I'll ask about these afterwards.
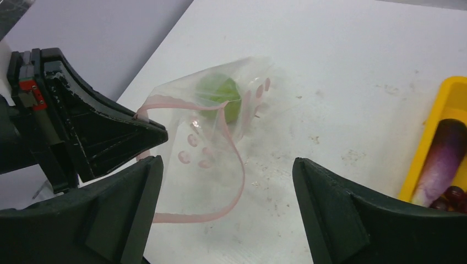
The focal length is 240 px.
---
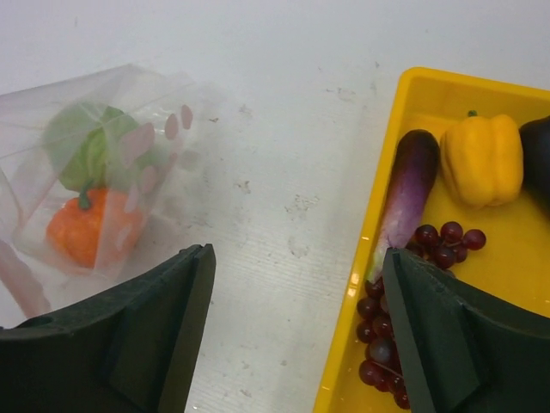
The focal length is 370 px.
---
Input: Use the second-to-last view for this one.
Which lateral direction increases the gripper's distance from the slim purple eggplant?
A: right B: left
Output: B
